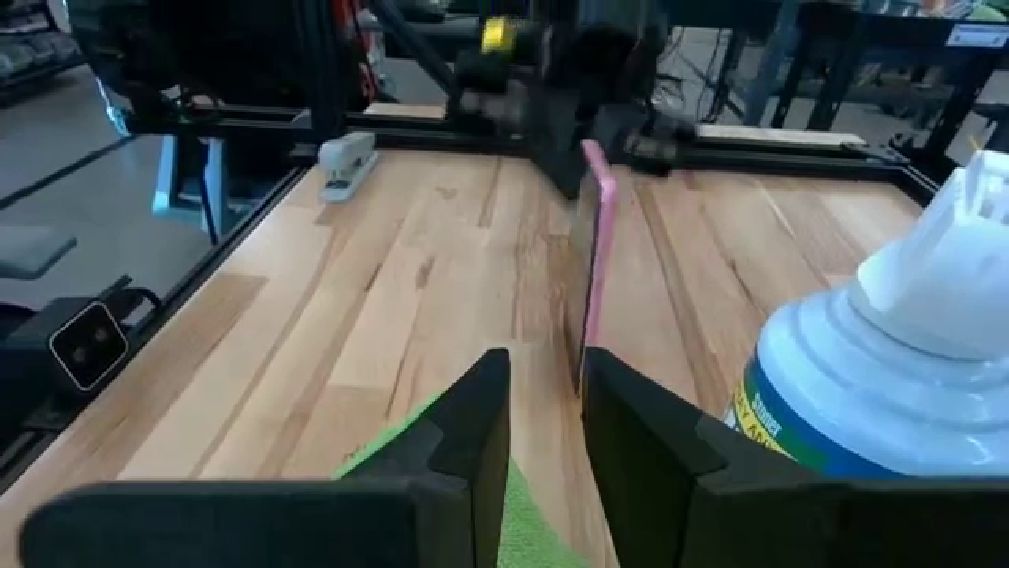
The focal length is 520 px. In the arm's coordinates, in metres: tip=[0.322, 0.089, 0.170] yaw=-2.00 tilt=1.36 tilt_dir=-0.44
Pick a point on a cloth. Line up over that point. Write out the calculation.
Cloth: pixel (528, 532)
Where the gripper would land: below the picture
Gap right in the picture: about 0.005 m
Gap up in the picture: about 0.039 m
Picture right, in the arm's axes = (cos(yaw), sin(yaw)) = (cos(-2.00), sin(-2.00)) = (-0.416, -0.909)
Picture up, in the arm's axes = (-sin(yaw), cos(yaw)) = (0.909, -0.416)
Move = gap right * picture right + gap up * picture up = 0.005 * (-0.416, -0.909) + 0.039 * (0.909, -0.416) = (0.033, -0.021) m
Goal = tip + move = (0.322, 0.089) + (0.033, -0.021) = (0.355, 0.068) m
Distance to move = sqrt(0.033^2 + (-0.021)^2) = 0.039 m
Lined up already (within 0.02 m)? 0.039 >= 0.02, so no
